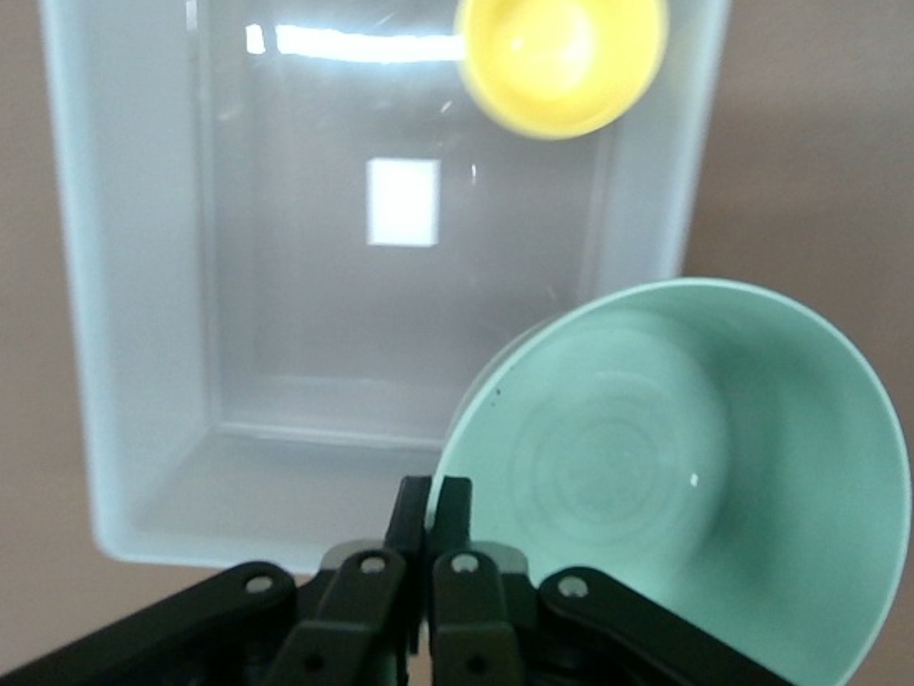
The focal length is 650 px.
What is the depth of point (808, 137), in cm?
33.7
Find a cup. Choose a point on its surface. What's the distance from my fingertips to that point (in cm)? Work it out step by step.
Where the fingertips would meet: pixel (434, 537), depth ≈ 16.4 cm
Cup: pixel (562, 19), depth ≈ 31.9 cm
Forward = object depth - fingertip depth = 31.9 - 16.4 = 15.5 cm
Right of the fingertips ≈ 5.3 cm
Down from the fingertips ≈ -19.6 cm
Total distance = sqrt(forward^2 + right^2 + down^2) = sqrt(15.5^2 + 5.3^2 + (-19.6)^2) = 25.5 cm
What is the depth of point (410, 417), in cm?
38.6
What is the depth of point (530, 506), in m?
0.198
